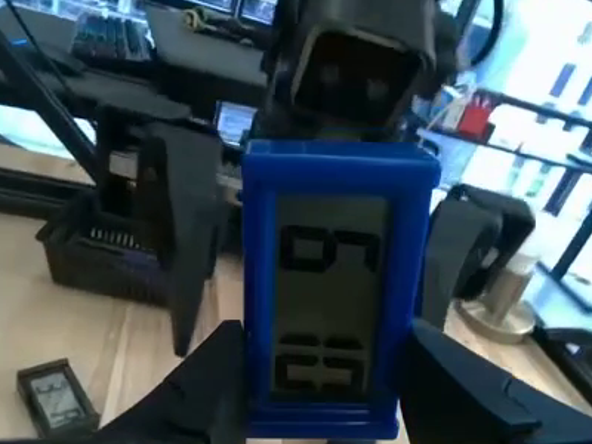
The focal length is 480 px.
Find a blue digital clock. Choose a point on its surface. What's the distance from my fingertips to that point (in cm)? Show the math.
Where the fingertips would meet: at (332, 335), depth ~ 10.9 cm
Blue digital clock: at (336, 194), depth ~ 8.1 cm
Ahead = object depth - fingertip depth = 8.1 - 10.9 = -2.8 cm
Right of the fingertips ~ -0.2 cm
Down from the fingertips ~ -2.8 cm
Total distance = sqrt(ahead**2 + right**2 + down**2) = sqrt((-2.8)**2 + (-0.2)**2 + (-2.8)**2) = 4.0 cm
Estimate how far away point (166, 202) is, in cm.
16.5
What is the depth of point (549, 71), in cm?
359.4
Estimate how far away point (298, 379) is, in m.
0.100
